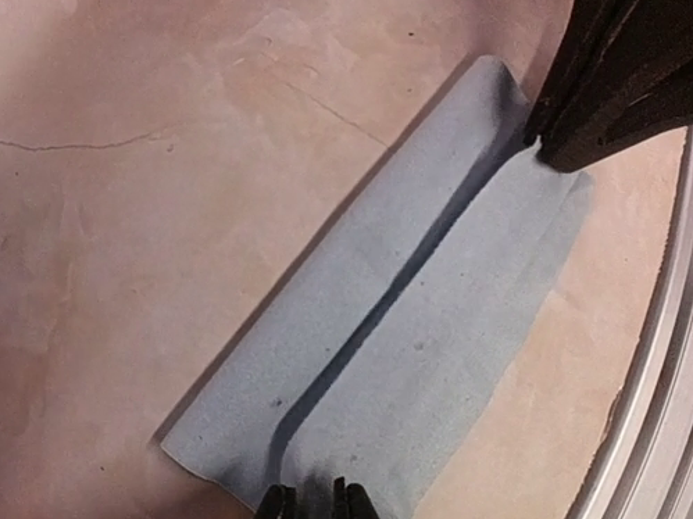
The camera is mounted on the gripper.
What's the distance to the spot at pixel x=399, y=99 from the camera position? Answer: 13.3 centimeters
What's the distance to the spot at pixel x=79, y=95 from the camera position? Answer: 10.9 centimeters
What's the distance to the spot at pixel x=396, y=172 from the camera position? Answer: 12.6 centimeters
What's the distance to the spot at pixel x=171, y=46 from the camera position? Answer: 11.7 centimeters
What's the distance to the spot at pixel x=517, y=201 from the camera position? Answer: 13.4 centimeters
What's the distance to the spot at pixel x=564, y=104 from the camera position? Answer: 11.0 centimeters
